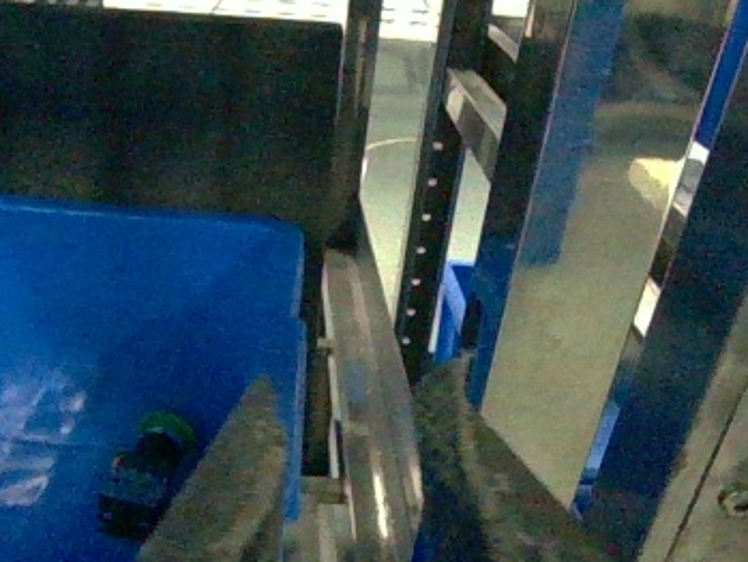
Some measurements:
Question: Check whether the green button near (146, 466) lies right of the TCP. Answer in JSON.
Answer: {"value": false}

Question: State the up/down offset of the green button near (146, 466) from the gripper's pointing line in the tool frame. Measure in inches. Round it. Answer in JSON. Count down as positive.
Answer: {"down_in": 12}

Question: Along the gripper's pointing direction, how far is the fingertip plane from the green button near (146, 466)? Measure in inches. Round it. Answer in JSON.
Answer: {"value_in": 11}

